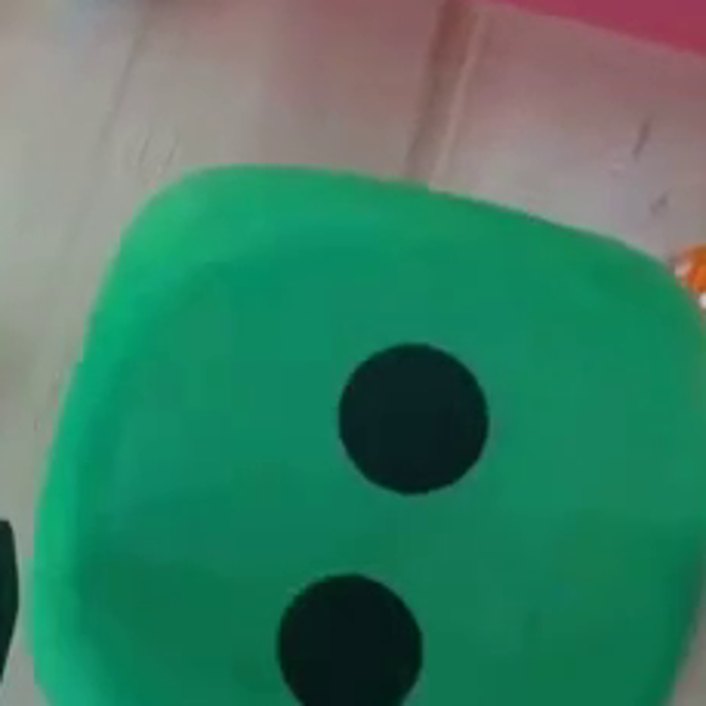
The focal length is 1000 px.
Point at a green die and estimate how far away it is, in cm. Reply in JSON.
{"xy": [374, 559], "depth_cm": 10.9}
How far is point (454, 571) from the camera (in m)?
0.108
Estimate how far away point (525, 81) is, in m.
0.189
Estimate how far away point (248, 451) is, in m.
0.108
